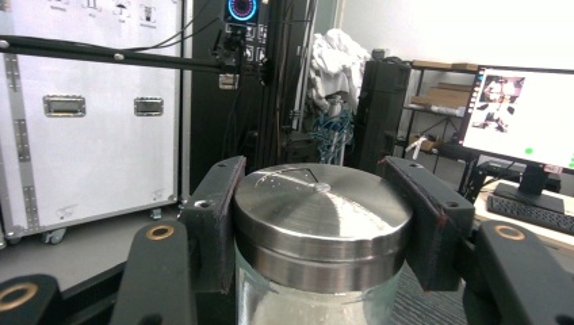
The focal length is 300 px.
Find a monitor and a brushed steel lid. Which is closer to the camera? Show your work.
Monitor: at (517, 119), depth ≈ 113.8 cm
Brushed steel lid: at (321, 214), depth ≈ 7.6 cm
Depths: 7.6 < 113.8
Closer: brushed steel lid
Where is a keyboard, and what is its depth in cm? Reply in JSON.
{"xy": [544, 218], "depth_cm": 99.2}
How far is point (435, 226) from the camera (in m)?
0.072
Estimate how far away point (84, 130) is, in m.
1.475
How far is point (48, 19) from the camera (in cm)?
128.9
